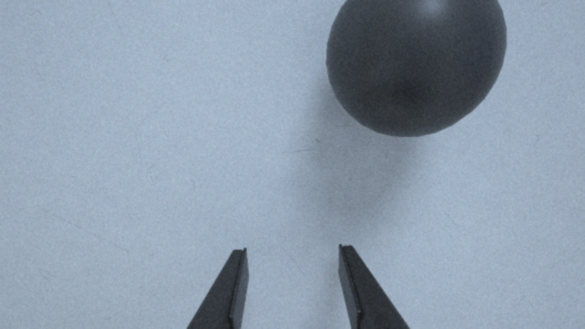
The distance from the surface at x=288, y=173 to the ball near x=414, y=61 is 62 millimeters.
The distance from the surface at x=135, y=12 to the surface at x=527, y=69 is 127 millimeters.
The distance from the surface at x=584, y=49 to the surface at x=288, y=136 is 101 millimeters.
